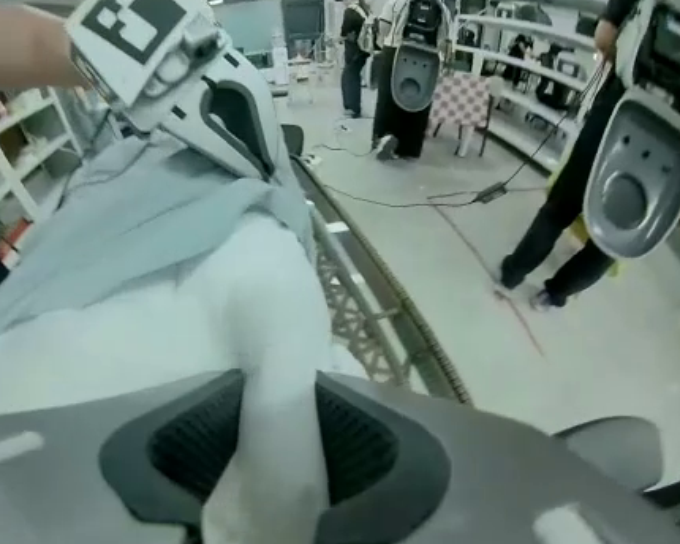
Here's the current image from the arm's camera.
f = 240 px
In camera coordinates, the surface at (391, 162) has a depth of 2.00 metres.
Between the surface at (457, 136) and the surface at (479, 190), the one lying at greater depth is the surface at (457, 136).
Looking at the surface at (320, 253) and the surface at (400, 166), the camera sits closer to the surface at (320, 253).
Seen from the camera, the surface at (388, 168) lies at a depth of 1.93 metres.
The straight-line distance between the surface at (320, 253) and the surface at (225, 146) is 0.22 metres.
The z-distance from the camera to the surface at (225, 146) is 0.16 metres.
